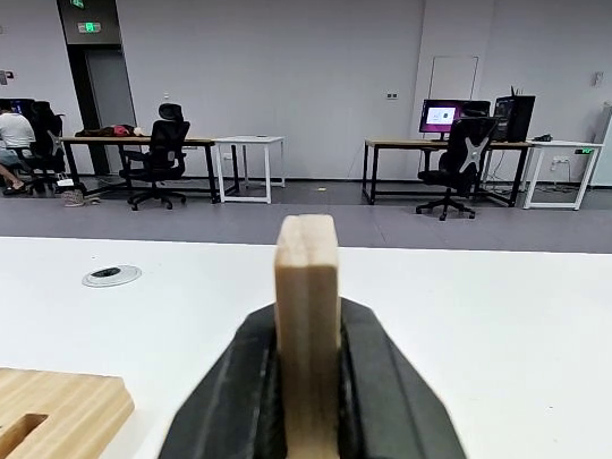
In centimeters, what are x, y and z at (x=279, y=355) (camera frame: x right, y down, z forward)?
(-0.5, 2.6, 6.8)

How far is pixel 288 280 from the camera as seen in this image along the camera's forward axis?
6.4 centimetres

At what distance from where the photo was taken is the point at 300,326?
65 millimetres

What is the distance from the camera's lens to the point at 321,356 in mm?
66

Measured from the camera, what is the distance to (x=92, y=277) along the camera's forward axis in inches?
12.62

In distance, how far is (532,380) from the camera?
18.2 cm

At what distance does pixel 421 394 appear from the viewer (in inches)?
2.26

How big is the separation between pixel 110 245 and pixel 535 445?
41.8cm

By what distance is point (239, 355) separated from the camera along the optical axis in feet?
0.216

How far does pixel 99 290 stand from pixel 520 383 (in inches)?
12.55

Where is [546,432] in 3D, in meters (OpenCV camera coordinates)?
(0.116, 0.097, 0.150)

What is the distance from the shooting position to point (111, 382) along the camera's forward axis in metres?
0.152

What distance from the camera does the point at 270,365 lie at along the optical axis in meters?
0.065

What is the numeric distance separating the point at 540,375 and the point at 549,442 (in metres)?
0.050

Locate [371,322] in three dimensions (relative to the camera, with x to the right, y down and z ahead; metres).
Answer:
(0.015, 0.021, 0.075)
